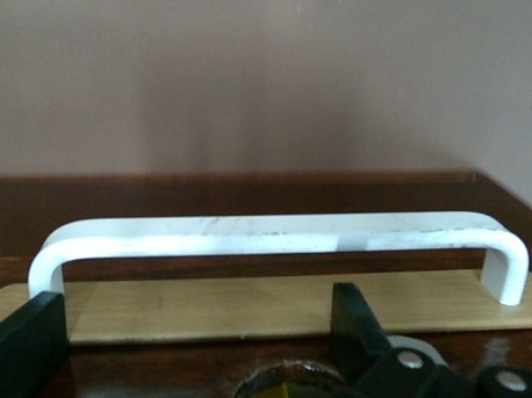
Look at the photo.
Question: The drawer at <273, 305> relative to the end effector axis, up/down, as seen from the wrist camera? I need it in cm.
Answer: Up 0.5 cm.

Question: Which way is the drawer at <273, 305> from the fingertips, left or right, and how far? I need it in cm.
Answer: Right 2.7 cm.

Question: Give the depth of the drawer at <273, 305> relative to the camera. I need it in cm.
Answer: ~15.5 cm.

